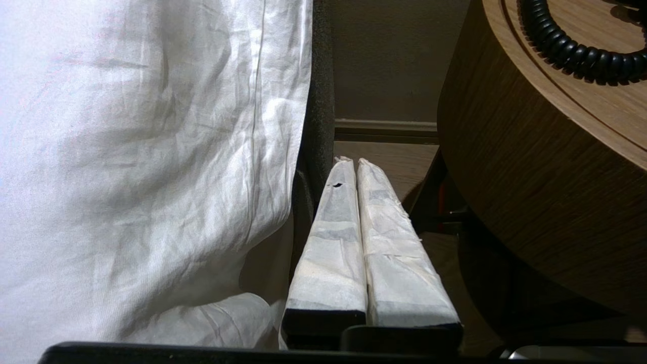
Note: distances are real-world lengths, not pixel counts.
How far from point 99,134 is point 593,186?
0.888 ft

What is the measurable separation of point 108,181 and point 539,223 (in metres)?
0.29

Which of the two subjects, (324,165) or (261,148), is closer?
(261,148)

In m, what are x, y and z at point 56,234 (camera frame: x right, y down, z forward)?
(-0.105, 0.019, 0.127)

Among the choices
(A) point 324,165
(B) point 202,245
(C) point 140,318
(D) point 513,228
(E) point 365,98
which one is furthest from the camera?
(E) point 365,98

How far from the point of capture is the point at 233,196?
19.5 centimetres

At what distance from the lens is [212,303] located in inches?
7.95

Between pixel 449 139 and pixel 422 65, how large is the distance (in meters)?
0.41

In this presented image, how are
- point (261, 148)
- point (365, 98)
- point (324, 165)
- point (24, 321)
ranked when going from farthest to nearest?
point (365, 98), point (324, 165), point (261, 148), point (24, 321)

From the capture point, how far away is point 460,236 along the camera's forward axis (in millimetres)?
764

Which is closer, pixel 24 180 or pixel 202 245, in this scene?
pixel 24 180

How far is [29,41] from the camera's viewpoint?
0.14 metres

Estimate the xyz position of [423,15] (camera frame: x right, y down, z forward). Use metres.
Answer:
(0.172, -0.304, 0.592)

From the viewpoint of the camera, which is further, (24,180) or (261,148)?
(261,148)

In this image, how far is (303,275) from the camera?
0.259ft

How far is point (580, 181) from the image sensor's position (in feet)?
0.68

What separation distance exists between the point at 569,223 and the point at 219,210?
0.787 ft

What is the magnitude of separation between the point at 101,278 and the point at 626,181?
0.884 feet

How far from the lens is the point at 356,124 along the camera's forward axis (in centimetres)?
89.8

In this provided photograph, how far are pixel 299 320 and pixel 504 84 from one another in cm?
23.3

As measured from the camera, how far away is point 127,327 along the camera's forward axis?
0.447 ft

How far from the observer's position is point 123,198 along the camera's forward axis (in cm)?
14.6

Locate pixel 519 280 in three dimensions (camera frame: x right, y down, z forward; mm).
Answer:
(394, 197, 675)
